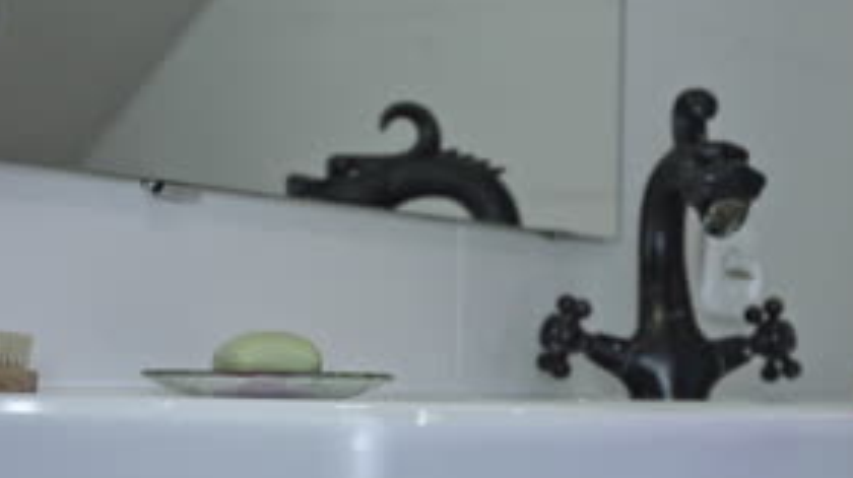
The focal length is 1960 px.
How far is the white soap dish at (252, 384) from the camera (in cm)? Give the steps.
Edges: (144, 378), (391, 381)
Physical span: about 10.4 cm
Span in pixels = sqrt((391 - 144)^2 + (381 - 378)^2) = 247 px
Depth = focal length * physical span / span in pixels = 1960 * 10.4 / 247 = 82.5 cm
